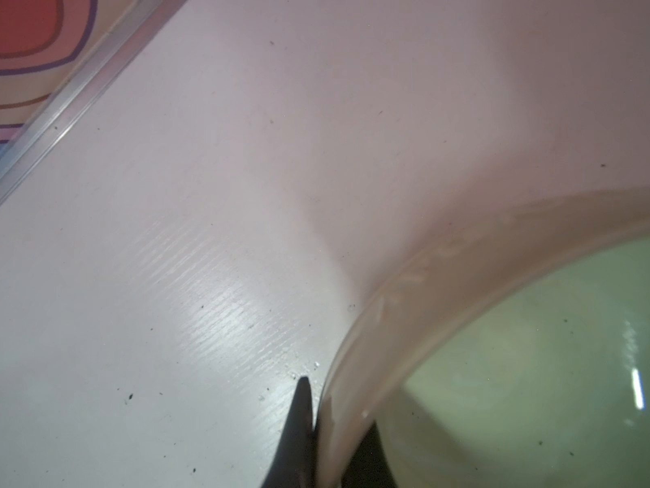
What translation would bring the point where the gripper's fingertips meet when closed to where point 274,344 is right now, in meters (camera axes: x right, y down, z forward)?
(-0.021, 0.000, 0.050)

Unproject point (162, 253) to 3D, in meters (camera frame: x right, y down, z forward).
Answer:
(-0.089, 0.005, 0.144)

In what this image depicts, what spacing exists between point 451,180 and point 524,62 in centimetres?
5.5

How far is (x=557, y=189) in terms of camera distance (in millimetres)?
128

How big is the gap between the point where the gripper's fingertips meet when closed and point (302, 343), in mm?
49

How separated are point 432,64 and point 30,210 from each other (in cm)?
22.8

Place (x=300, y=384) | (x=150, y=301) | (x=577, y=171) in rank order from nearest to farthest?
(x=300, y=384), (x=577, y=171), (x=150, y=301)

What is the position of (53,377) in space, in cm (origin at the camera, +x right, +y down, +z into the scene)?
(-16.5, 7.5, 15.8)

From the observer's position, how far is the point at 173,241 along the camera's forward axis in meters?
0.143

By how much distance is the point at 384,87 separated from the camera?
12.8cm

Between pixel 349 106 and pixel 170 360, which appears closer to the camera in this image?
pixel 349 106

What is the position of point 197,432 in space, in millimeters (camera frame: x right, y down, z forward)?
(-73, 100, 154)

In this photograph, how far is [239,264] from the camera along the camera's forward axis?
14.2 centimetres

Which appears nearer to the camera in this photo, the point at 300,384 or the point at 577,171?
the point at 300,384

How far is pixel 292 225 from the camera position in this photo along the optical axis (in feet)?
0.452

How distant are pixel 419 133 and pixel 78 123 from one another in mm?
179

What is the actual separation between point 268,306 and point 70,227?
0.122m

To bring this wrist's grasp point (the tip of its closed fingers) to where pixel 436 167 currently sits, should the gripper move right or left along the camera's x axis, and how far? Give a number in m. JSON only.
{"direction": "right", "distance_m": 0.058}

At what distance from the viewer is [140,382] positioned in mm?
154

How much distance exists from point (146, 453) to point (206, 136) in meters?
0.175

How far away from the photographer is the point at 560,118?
125 millimetres

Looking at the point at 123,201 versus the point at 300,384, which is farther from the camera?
the point at 123,201

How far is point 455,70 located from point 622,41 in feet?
0.219

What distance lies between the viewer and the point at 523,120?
0.126 meters

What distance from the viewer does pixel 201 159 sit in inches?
5.41

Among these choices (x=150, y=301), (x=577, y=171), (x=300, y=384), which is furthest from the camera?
(x=150, y=301)

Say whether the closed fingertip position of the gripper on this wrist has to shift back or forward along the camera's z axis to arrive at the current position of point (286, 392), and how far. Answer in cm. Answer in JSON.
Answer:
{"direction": "forward", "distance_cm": 5.3}
